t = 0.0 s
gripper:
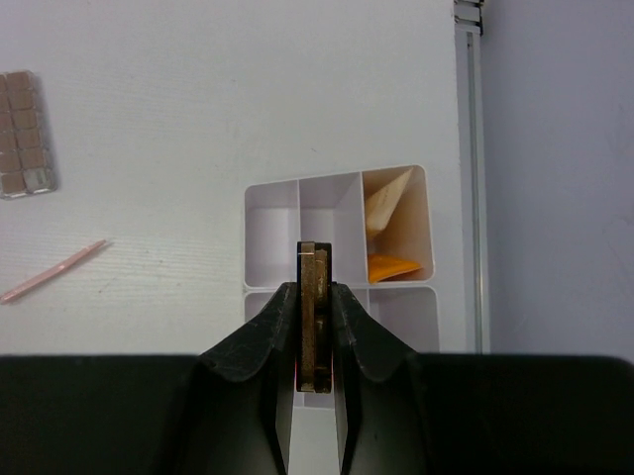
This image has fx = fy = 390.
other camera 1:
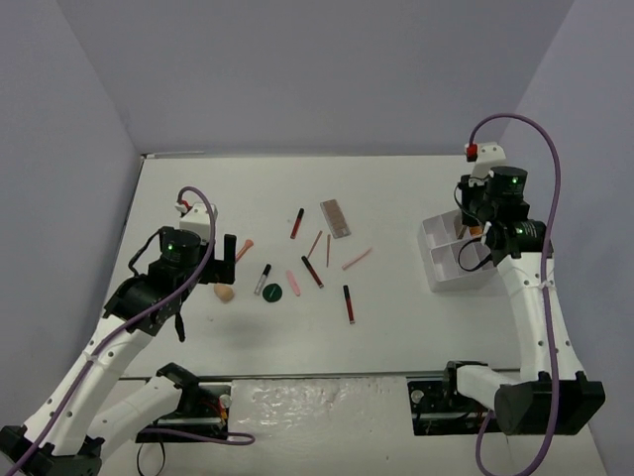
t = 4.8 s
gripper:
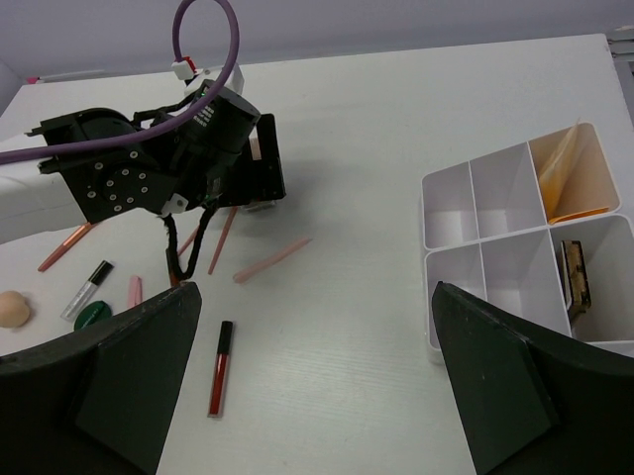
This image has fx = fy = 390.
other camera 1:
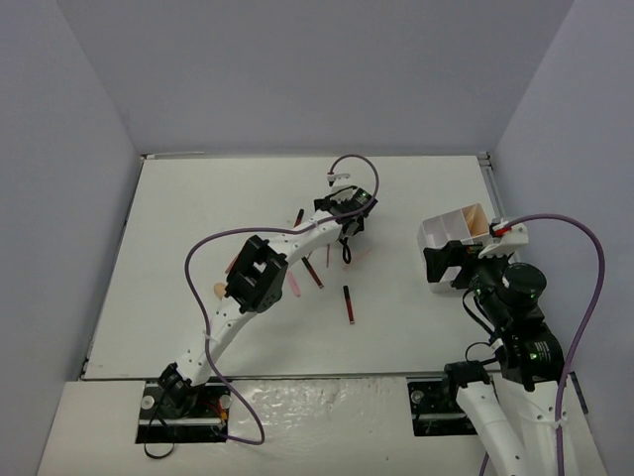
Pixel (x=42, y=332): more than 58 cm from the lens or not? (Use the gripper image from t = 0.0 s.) No
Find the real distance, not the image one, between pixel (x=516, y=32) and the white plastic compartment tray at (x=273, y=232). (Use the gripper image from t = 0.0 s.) About 39.1 cm
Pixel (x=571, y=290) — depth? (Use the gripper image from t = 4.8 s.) About 27.8 cm
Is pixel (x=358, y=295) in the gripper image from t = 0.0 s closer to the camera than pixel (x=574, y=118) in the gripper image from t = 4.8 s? Yes
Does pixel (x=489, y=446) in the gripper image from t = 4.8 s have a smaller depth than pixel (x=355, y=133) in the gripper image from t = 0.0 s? Yes
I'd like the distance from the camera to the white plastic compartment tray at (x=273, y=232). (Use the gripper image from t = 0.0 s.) About 41.2 cm
